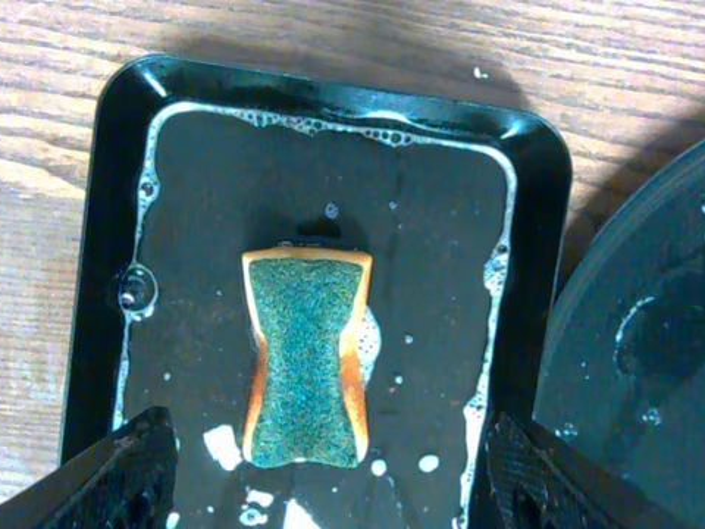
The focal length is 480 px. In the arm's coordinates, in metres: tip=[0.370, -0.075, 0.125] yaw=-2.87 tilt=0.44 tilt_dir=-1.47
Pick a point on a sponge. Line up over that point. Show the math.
Sponge: pixel (307, 357)
Spot straight below the gripper: (312, 343)
Gap right in the picture ≈ -0.002 m
Gap up in the picture ≈ -0.006 m
Picture right, in the arm's axes = (cos(yaw), sin(yaw)) = (cos(-2.87), sin(-2.87)) = (-0.963, -0.268)
Picture up, in the arm's axes = (-sin(yaw), cos(yaw)) = (0.268, -0.963)
Move = gap right × picture right + gap up × picture up = -0.002 × (-0.963, -0.268) + (-0.006) × (0.268, -0.963) = (0.000, 0.006) m
New position = tip + move = (0.370, -0.075) + (0.000, 0.006) = (0.370, -0.069) m
Length of the move = √(0.000² + 0.006²) = 0.006 m
Already lined up (within 0.02 m)? 0.006 < 0.02, so yes
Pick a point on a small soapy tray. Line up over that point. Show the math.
Small soapy tray: pixel (94, 265)
Spot straight below the gripper: (312, 343)
Gap right in the picture ≈ -0.085 m
Gap up in the picture ≈ 0.031 m
Picture right, in the arm's axes = (cos(yaw), sin(yaw)) = (cos(-2.87), sin(-2.87)) = (-0.963, -0.268)
Picture up, in the arm's axes = (-sin(yaw), cos(yaw)) = (0.268, -0.963)
Move = gap right × picture right + gap up × picture up = -0.085 × (-0.963, -0.268) + 0.031 × (0.268, -0.963) = (0.090, -0.007) m
New position = tip + move = (0.370, -0.075) + (0.090, -0.007) = (0.460, -0.082) m
Length of the move = √(0.090² + (-0.007)²) = 0.090 m
Already lined up (within 0.02 m)? 0.090 ≥ 0.02, so no
